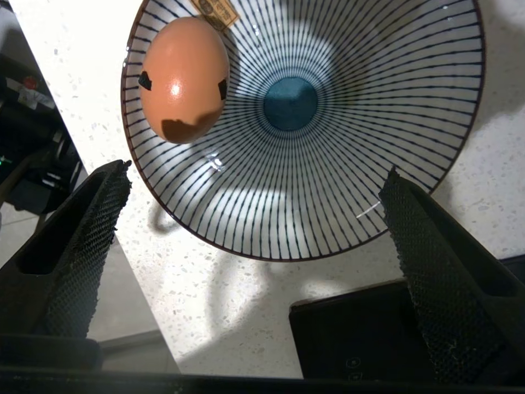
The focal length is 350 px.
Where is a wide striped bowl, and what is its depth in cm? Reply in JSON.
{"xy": [308, 219], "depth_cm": 22.0}
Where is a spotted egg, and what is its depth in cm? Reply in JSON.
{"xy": [184, 76], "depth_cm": 15.0}
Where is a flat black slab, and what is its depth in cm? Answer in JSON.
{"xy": [362, 328], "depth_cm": 26.6}
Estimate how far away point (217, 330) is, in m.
0.278
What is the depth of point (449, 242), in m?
0.091
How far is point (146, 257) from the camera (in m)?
0.252
